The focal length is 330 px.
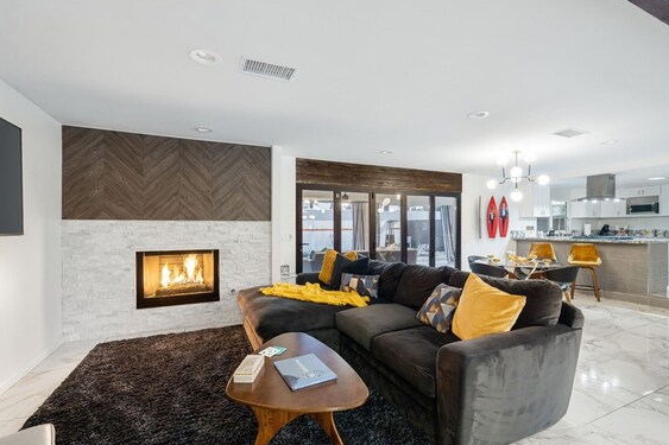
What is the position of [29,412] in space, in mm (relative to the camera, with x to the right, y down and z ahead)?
(-2167, 1352, 2294)

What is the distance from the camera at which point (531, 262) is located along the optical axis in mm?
4671

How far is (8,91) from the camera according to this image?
8.94 ft

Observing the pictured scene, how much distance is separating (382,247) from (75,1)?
17.0 feet

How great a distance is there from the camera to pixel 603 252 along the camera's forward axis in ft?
19.4

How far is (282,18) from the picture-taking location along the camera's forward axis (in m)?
1.85

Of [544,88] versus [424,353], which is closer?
[424,353]

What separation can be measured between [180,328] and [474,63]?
4274 millimetres

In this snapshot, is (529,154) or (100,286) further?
(529,154)

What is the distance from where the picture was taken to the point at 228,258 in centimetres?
442

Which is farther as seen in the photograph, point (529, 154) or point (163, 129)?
point (529, 154)

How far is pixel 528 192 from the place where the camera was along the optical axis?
24.6 ft

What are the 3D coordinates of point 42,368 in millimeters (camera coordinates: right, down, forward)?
(-2704, 1356, 3000)

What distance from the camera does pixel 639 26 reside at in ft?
6.22

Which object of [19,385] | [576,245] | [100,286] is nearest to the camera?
[19,385]

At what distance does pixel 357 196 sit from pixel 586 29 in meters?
4.16

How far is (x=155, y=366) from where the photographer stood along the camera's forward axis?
2993 mm

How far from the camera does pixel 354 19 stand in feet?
6.08

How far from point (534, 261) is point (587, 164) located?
2526mm

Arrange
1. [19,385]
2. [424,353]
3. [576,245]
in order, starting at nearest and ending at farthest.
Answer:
[424,353], [19,385], [576,245]

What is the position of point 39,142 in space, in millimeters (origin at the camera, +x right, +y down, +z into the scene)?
(-2880, -774, 3225)

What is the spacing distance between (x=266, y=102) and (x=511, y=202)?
656 centimetres

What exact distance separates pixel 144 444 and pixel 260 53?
2.57 meters
